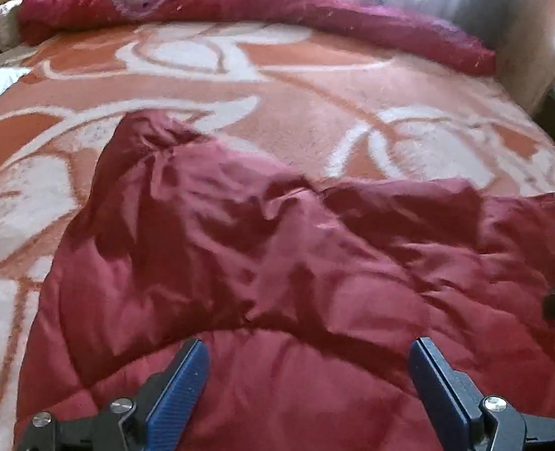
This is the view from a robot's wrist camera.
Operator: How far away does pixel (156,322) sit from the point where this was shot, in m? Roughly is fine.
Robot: ~0.12 meters
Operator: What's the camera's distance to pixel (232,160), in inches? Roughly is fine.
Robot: ~7 inches
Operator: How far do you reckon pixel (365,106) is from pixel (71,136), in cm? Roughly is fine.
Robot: ~49 centimeters
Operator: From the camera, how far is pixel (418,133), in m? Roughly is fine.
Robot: ~0.50 meters
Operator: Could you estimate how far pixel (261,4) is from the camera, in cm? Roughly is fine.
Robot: ~78 centimeters
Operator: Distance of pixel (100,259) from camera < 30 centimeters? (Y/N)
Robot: Y
